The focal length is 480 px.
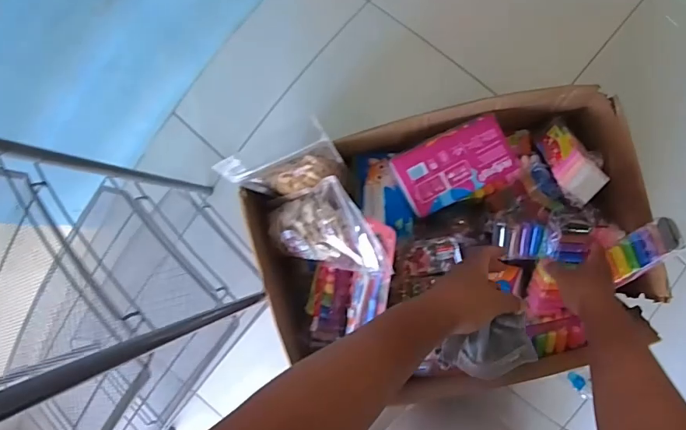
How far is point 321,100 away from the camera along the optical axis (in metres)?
0.853

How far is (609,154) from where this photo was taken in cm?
61.9

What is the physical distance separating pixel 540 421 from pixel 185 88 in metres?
0.928

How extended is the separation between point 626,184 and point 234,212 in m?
0.650

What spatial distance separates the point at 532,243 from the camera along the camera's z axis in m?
0.635

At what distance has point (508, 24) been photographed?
813 millimetres

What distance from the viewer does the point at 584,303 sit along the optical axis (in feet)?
1.584

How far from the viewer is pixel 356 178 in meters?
0.721

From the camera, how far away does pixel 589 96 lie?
0.611 metres

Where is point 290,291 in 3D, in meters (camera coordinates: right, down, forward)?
(-0.081, 0.113, 0.716)

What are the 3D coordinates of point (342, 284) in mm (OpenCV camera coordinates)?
(-2, 100, 693)

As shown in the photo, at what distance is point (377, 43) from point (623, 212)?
52.0 cm

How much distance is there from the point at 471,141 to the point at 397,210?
146 mm

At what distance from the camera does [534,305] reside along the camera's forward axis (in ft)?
2.118

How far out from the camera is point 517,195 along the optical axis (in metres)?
0.649

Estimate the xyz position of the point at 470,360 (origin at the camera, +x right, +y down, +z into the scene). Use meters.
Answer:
(0.132, 0.154, 0.476)
